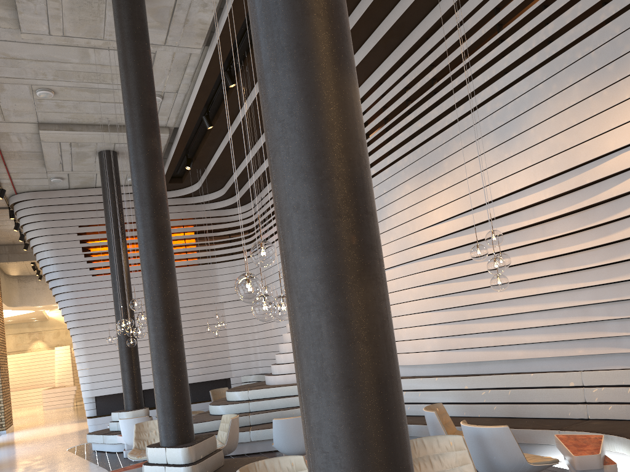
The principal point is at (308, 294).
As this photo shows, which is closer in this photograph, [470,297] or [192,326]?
[470,297]

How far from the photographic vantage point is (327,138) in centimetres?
186

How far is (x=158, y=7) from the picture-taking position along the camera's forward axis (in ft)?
22.3

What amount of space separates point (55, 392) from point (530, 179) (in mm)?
24097

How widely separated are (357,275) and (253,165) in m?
10.6

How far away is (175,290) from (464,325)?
11.8 feet

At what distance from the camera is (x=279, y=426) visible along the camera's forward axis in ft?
21.1

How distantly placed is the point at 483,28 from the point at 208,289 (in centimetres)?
986

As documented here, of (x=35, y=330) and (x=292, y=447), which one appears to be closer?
(x=292, y=447)

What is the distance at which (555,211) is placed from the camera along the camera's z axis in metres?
5.34

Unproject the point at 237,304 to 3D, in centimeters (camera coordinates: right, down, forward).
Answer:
(-185, 26, 1418)

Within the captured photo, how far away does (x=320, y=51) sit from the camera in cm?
189

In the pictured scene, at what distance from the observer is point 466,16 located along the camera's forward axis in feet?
20.3

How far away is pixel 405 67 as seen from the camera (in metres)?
7.33

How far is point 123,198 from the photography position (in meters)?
13.9

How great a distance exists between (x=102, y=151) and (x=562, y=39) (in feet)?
29.6

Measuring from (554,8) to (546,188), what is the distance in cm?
163

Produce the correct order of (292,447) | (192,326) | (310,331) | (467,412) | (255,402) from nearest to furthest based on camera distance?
(310,331), (292,447), (467,412), (255,402), (192,326)

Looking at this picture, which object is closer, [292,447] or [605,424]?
[605,424]

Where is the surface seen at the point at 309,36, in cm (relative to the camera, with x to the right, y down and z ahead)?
(0, -90, 189)

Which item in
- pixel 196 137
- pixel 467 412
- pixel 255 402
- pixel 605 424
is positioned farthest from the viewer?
pixel 196 137

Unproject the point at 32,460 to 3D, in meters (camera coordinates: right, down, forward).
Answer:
(-5.40, 3.24, 10.63)

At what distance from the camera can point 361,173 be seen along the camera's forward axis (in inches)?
75.1
